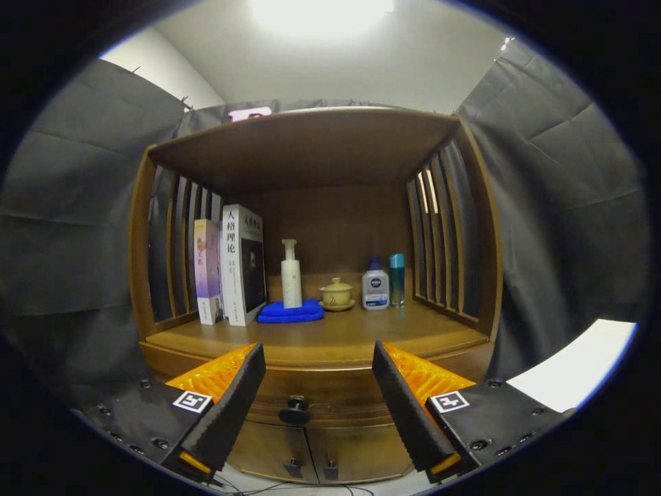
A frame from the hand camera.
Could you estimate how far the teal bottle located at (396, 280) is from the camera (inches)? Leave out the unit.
19.7
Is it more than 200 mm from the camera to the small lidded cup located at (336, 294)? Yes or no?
Yes
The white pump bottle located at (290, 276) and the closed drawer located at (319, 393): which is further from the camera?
white pump bottle
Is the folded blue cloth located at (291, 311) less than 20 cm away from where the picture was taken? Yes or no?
No
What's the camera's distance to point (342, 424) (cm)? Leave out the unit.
21.9
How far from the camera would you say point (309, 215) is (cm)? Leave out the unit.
61.3
